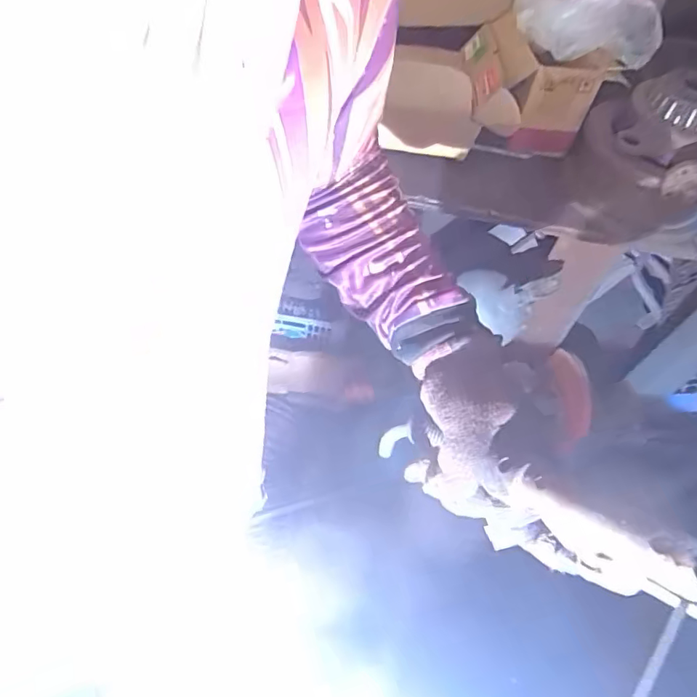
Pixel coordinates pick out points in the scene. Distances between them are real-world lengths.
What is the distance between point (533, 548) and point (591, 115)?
71.2 cm

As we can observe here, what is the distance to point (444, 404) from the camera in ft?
1.183

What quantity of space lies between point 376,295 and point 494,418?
0.435 feet

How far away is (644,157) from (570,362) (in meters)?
0.439

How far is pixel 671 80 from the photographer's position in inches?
27.81

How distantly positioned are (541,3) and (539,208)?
36.9 cm

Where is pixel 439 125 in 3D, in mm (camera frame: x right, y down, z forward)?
(137, -339, 794)

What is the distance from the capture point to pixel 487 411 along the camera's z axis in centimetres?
34.8

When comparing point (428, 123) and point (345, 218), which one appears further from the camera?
point (428, 123)

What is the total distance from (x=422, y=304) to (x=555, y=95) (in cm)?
60.8

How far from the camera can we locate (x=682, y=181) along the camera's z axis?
653 mm

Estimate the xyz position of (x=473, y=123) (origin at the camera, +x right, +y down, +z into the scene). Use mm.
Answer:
(184, -334, 779)

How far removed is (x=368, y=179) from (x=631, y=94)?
1.810ft

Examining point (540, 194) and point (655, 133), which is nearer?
point (655, 133)

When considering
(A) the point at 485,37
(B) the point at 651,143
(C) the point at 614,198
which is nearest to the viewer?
(B) the point at 651,143

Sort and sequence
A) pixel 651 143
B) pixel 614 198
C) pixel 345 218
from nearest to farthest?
pixel 345 218 < pixel 651 143 < pixel 614 198

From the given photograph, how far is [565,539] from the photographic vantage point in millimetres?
314

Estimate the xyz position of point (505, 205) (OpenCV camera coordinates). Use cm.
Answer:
(33.0, -30.4, 112.1)

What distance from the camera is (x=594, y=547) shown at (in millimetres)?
289

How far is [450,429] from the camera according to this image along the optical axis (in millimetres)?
347

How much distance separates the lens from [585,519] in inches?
11.09

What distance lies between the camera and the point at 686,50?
3.626 ft
